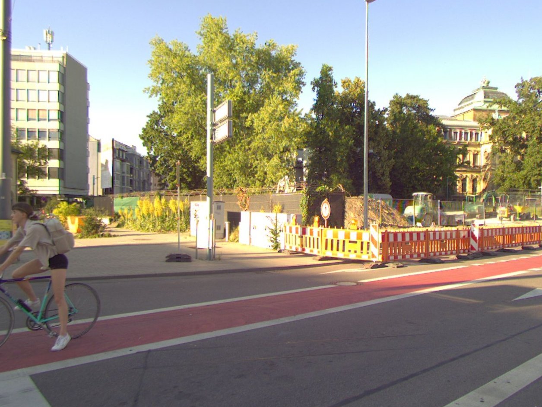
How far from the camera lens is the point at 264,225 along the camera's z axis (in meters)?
17.8

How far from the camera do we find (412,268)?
1217 cm

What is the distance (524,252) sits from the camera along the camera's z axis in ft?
56.0

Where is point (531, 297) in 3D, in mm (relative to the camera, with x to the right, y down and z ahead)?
(4715, 1633, 7643)

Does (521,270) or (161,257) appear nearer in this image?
(521,270)

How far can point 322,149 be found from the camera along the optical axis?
52.0 m

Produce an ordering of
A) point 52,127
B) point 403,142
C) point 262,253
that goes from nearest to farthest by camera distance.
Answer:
1. point 262,253
2. point 403,142
3. point 52,127

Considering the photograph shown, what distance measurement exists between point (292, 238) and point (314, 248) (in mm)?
1194

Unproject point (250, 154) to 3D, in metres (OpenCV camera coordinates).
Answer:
(-2.14, -4.93, 45.06)

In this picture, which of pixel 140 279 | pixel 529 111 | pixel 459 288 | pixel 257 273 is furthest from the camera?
pixel 529 111

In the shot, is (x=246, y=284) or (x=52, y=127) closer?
(x=246, y=284)

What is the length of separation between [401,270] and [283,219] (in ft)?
19.2

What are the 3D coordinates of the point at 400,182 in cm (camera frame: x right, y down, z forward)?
(1719, -262, 5698)

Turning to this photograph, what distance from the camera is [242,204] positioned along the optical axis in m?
23.1

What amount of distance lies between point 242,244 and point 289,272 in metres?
6.69

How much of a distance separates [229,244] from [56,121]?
224 ft

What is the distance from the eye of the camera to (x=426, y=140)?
181 feet

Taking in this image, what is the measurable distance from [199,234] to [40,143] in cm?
6312

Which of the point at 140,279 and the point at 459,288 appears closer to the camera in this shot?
the point at 459,288

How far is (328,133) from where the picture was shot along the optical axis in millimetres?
50709

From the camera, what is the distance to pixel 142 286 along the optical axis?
29.6 ft

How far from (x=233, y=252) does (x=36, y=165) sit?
202 ft

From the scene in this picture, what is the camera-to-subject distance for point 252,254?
14826 mm
